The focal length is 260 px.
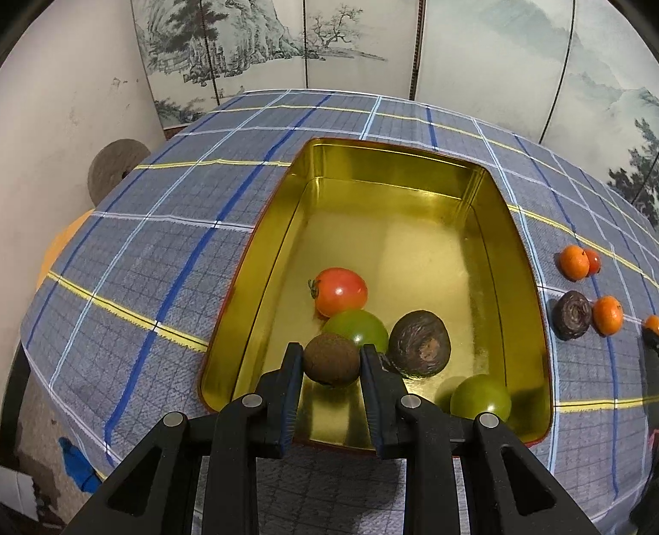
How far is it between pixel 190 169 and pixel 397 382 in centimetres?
34.9

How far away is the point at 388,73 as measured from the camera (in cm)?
71.3

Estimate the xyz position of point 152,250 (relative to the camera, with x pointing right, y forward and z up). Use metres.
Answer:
(-0.172, 0.213, 0.019)

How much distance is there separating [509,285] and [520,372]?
0.07m

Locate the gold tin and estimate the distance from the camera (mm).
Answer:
(260, 232), 158 mm

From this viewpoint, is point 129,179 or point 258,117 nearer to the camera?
point 129,179

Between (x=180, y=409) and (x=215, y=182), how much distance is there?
0.24 m

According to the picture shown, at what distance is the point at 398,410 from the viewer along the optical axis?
0.239 feet

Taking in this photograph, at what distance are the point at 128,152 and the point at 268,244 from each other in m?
1.56

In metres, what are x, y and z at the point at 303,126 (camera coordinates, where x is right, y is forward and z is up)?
(-0.040, 0.363, 0.218)

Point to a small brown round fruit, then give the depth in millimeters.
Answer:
(331, 359), 103 millimeters

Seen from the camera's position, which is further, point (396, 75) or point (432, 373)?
point (396, 75)

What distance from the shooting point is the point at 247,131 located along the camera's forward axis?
36.2 centimetres

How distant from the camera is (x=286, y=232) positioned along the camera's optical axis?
21.2 centimetres

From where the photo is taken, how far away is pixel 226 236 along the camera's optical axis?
22.0 centimetres

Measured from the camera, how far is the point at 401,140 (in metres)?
0.34

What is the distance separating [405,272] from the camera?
19.5cm

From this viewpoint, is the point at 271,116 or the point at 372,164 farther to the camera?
the point at 271,116

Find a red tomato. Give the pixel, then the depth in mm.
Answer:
[342,291], 153 mm

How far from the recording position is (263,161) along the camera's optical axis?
11.73 inches

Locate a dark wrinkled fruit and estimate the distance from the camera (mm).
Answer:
[420,344], 132 mm
